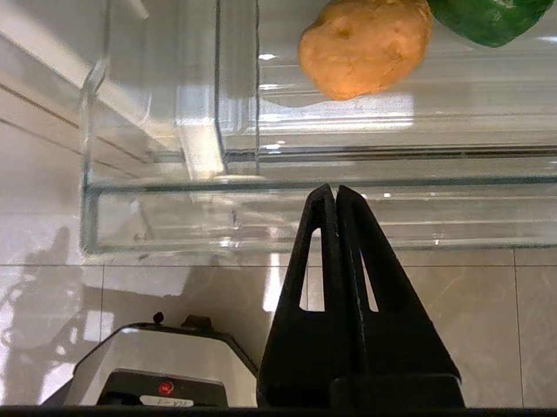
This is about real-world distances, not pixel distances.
Please compute the straight-line distance between point 426,290 and point 196,373. Tell me briefly.
Answer: approx 67.6cm
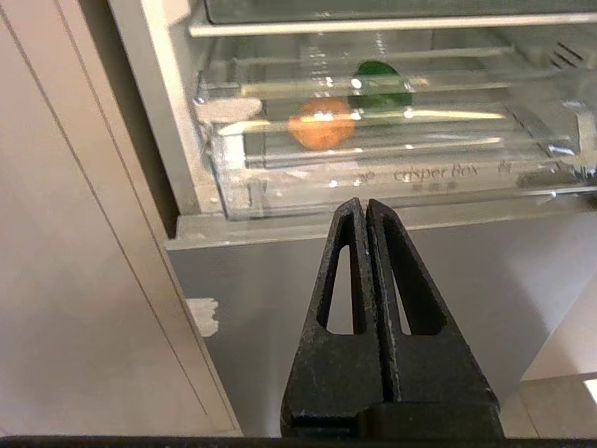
Please compute the straight-line distance between point 431,241 and point 485,199. Tell me briefly.
Answer: approx 9.2cm
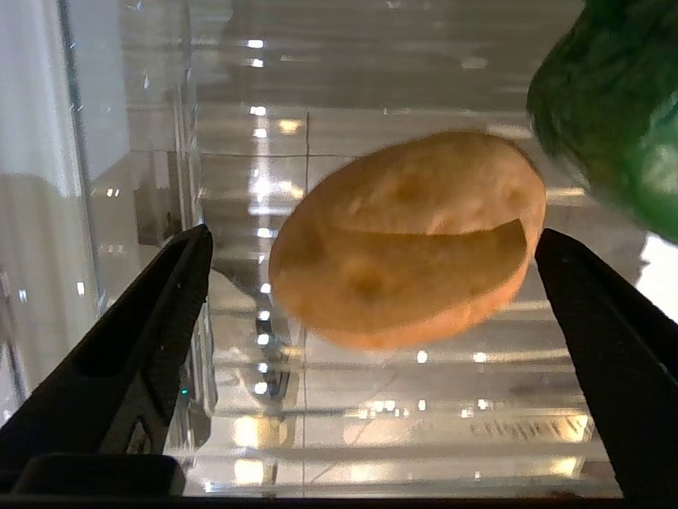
Please compute the straight-line distance between point 590,146 and the bell pepper located at 668,119. Tell me briefly.
Answer: approx 2.0cm
